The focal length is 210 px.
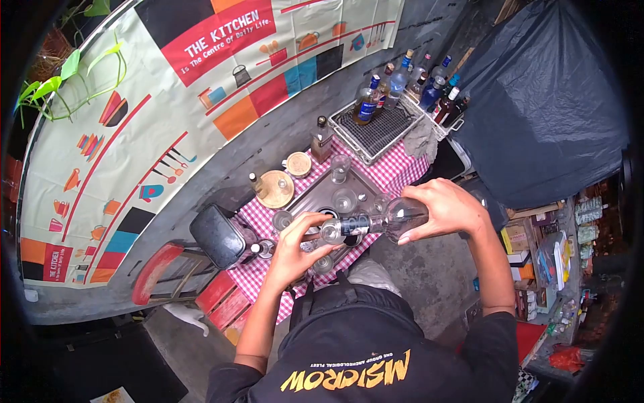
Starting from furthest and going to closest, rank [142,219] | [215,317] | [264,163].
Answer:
1. [215,317]
2. [264,163]
3. [142,219]

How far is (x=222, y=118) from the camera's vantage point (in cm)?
43.7

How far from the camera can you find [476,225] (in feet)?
0.859

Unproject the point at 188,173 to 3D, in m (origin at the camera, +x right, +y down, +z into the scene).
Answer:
(-0.365, -0.060, 0.484)

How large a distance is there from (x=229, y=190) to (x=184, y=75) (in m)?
0.524

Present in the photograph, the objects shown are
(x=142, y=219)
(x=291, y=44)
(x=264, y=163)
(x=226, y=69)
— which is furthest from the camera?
(x=264, y=163)

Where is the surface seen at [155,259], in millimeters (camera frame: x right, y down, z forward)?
(-654, 255, 590)

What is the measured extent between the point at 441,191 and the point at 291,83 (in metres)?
0.463

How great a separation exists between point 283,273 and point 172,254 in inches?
24.53

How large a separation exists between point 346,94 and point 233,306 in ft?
4.027

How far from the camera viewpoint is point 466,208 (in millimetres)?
272

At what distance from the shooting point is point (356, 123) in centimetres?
89.7

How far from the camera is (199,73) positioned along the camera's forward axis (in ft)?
0.938

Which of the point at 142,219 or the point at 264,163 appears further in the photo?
the point at 264,163

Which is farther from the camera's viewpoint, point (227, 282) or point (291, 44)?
point (227, 282)

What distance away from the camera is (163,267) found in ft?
2.139

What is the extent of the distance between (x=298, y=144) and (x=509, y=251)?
1.726m

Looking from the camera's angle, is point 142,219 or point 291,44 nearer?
point 291,44

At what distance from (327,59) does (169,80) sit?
43.4 centimetres

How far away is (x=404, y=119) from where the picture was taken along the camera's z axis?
0.928 m

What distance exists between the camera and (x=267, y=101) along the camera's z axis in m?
0.510

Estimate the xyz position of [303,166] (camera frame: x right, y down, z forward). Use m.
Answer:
(-0.070, -0.117, 0.825)

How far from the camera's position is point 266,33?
12.51 inches
